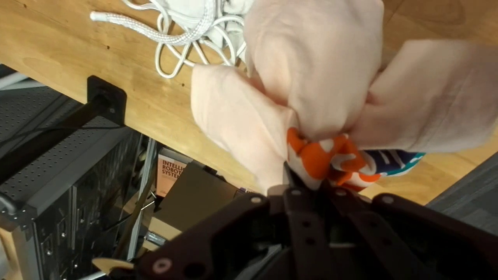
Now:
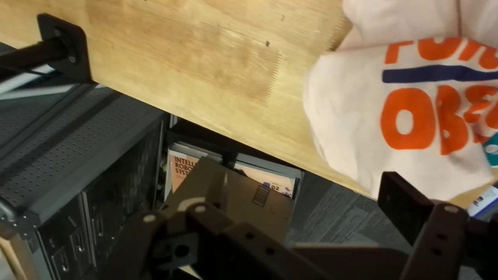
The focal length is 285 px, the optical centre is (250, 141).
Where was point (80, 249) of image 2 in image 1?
[63, 235]
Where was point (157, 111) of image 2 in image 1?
hidden
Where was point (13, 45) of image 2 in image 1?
[56, 88]
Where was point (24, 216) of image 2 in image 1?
[23, 210]
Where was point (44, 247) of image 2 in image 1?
[36, 236]
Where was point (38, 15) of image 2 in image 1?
[88, 77]
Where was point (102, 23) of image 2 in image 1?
[143, 91]
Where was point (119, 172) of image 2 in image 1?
[104, 166]
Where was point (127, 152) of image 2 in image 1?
[113, 147]
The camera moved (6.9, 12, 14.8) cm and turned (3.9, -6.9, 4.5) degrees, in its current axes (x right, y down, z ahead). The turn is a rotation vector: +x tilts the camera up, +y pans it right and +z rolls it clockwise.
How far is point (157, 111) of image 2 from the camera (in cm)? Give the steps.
In image 1: hidden, so can't triangulate
Estimated depth ≈ 139.8 cm
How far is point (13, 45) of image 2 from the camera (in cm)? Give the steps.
In image 1: (56, 88)
Lens distortion: small
Without the rotation = (56, 88) rotated by (-3.9, 6.9, -4.5) degrees = (101, 124)
Parallax in x = 101 - 13 = 88 px
Pixels from centre = 101 - 250 = -149 px
Depth = (focal length × move right - pixels from centre × move ahead) / parallax = (285 × 6.9 - (-149) × 14.8) / 88 = (1966.5 - (-2205.2)) / 88 = 4171.7 / 88 = 47.4 cm
